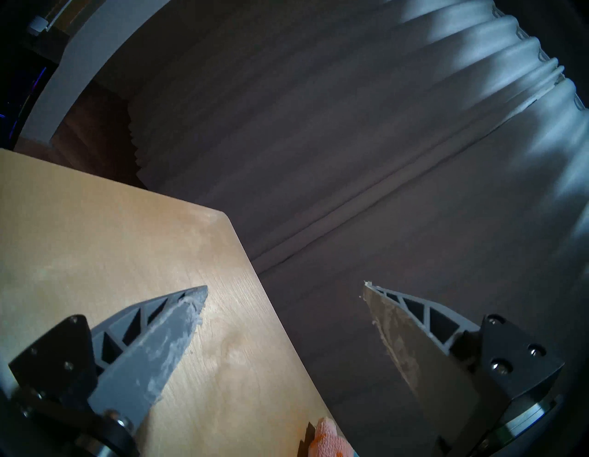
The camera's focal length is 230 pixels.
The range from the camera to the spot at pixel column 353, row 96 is 1031 mm.
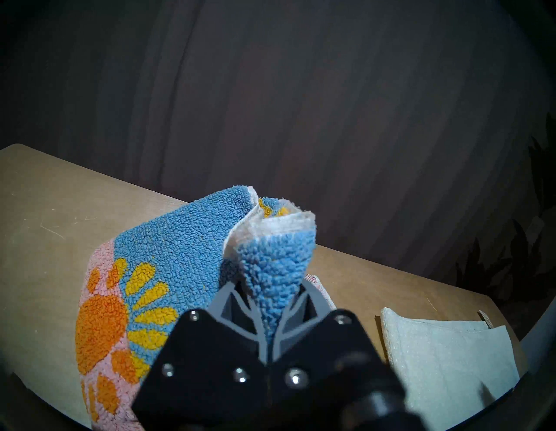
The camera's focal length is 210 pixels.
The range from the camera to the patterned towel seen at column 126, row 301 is 121 mm.
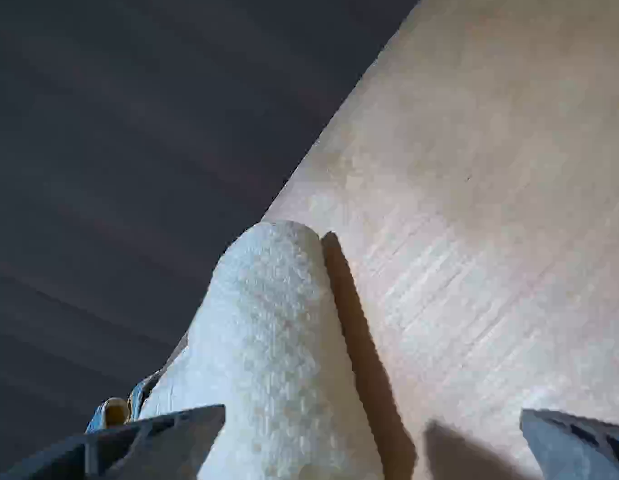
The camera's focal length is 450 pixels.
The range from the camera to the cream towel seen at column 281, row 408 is 149 mm.
